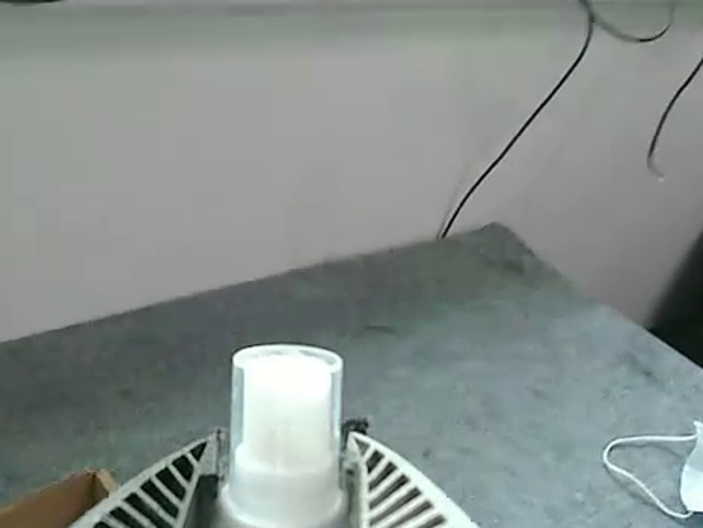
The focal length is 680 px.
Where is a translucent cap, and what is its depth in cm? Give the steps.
Position in the image: (287, 421)
Opposite edges: (230, 436), (340, 438)
Size in pixels = √((340 - 230)² + (438 - 436)²) = 110 px
Physical size ≈ 2.0 cm
Depth = focal length × physical size / size in pixels = 680 × 2.0 / 110 = 12.4 cm
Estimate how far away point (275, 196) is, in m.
0.547
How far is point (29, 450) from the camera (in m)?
0.426
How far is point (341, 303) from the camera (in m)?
0.590
